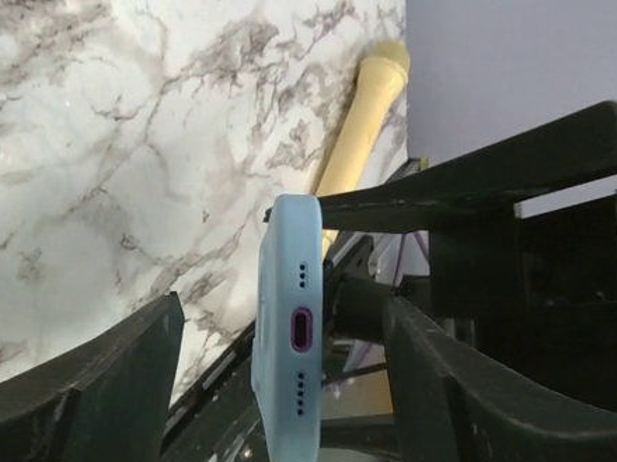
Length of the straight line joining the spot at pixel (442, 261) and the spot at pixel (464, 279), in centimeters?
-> 1.4 centimeters
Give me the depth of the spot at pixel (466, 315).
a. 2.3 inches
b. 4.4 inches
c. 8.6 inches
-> c
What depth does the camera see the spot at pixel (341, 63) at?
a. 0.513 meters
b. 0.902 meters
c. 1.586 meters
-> a
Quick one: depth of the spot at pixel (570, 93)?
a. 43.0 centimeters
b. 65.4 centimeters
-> b
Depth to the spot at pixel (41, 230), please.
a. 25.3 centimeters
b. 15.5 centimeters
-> a
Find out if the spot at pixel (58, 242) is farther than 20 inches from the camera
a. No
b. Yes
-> a
